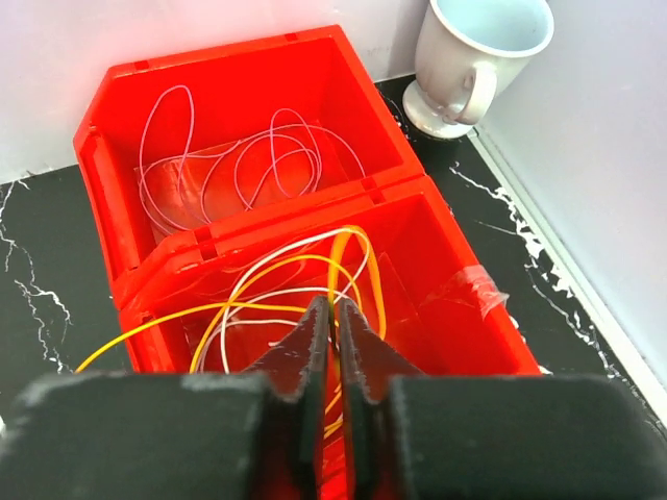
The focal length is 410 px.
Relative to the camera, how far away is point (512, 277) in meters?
0.298

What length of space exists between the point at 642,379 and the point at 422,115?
0.255 meters

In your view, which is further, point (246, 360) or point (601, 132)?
point (601, 132)

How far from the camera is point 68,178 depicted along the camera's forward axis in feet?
0.911

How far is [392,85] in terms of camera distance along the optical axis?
353 mm

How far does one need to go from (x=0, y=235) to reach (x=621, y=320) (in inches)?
17.90

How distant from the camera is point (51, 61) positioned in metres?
0.215

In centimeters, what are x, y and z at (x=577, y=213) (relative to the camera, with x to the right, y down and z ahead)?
(20.0, -3.5, 33.7)

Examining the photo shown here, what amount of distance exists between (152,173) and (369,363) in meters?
0.250

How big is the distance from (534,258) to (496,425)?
0.307 metres

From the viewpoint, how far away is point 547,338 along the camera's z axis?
284 mm

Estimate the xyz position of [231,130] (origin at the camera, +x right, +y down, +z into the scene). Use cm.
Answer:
(-7.5, -8.8, 29.0)

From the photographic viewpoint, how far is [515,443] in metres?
0.031

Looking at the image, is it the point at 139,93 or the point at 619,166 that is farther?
the point at 619,166

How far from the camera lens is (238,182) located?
291 millimetres

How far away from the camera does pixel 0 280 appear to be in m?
0.246

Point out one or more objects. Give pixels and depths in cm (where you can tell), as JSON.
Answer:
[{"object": "white mug", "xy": [474, 47], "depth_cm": 24.6}, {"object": "orange cable", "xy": [336, 257]}]

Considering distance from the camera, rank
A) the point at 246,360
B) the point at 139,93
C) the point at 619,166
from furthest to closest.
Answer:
1. the point at 619,166
2. the point at 139,93
3. the point at 246,360
